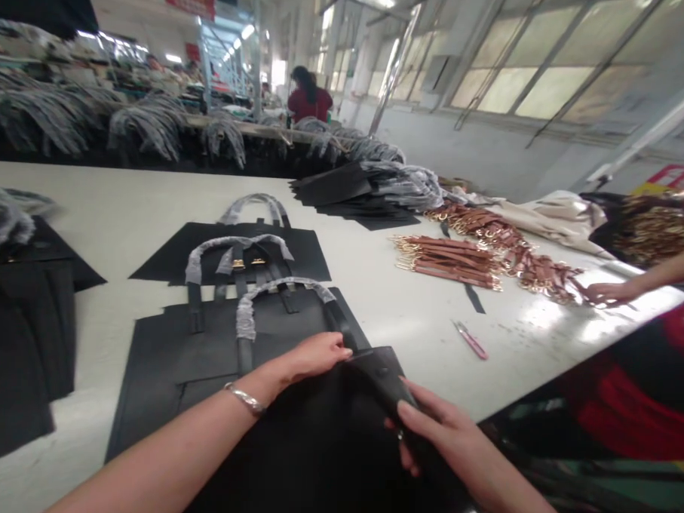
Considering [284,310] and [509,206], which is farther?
[509,206]

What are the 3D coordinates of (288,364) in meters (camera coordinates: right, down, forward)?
(-0.065, 0.172, 0.282)

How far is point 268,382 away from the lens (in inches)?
10.41

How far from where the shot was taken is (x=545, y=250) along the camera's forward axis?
106.2cm

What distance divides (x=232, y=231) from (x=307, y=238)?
0.20 m

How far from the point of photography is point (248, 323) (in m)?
0.40

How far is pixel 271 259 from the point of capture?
21.91 inches

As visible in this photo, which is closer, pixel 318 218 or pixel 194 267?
pixel 194 267

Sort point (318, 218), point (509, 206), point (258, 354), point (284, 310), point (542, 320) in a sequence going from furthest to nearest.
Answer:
1. point (509, 206)
2. point (318, 218)
3. point (542, 320)
4. point (284, 310)
5. point (258, 354)

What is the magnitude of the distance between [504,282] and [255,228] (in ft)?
2.46

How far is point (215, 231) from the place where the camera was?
631 millimetres

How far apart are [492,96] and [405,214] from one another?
11.621 ft

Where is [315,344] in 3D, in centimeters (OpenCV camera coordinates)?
(-3.6, 15.8, 32.2)

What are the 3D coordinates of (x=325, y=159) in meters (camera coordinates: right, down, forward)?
(-0.114, -0.856, 1.575)

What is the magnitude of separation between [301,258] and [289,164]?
4.603 ft

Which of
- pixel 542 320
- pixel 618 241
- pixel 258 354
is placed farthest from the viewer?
pixel 618 241

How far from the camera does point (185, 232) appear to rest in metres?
0.61

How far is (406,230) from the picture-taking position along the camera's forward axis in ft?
2.88

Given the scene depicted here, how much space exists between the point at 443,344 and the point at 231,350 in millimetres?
379

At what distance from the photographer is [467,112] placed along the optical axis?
338.8 cm

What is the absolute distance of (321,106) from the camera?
2.62 m

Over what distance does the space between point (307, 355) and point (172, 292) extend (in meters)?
0.32

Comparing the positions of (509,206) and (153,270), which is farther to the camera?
(509,206)
